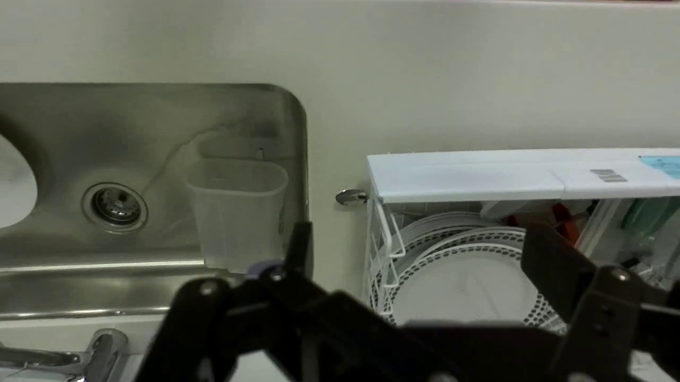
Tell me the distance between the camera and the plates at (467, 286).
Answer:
0.634m
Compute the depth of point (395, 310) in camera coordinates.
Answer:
0.642m
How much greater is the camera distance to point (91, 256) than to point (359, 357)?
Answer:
0.737m
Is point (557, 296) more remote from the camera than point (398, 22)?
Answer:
no
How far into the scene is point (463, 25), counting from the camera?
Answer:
0.477m
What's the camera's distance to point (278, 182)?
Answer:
0.683m
